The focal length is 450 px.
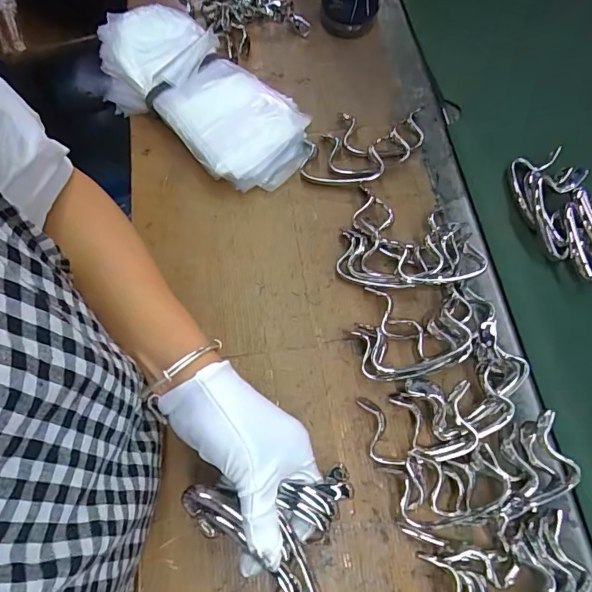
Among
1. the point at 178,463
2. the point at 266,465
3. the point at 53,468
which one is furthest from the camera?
the point at 178,463

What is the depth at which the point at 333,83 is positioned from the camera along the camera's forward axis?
0.518 metres

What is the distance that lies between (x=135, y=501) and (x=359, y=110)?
438 millimetres

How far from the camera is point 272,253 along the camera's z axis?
45.3 cm

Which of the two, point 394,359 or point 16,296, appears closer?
point 16,296

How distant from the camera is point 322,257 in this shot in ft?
1.472

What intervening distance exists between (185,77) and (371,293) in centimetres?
30.9

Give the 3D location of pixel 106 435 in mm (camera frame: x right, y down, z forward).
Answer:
(-105, 77, 250)

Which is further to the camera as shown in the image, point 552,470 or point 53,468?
point 552,470

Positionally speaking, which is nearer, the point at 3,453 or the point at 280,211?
the point at 3,453

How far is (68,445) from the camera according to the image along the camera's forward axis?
21.8 cm

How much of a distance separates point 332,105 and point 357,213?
0.146 m

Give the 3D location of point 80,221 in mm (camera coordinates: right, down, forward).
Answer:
(-164, -57, 344)

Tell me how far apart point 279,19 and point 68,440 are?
0.555 meters

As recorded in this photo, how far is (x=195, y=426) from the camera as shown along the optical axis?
29.2cm

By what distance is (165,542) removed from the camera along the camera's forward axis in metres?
0.351

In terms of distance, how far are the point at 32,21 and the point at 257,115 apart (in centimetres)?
70.7

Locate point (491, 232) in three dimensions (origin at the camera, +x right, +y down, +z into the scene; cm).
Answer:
(20.3, -6.6, 46.8)

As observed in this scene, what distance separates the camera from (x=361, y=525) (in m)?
0.357

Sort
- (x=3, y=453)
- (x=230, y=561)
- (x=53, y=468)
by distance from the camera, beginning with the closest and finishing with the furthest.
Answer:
(x=3, y=453)
(x=53, y=468)
(x=230, y=561)

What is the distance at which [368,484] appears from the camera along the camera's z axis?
370mm

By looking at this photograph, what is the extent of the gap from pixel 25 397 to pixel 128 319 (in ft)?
0.470

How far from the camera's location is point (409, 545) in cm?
35.1
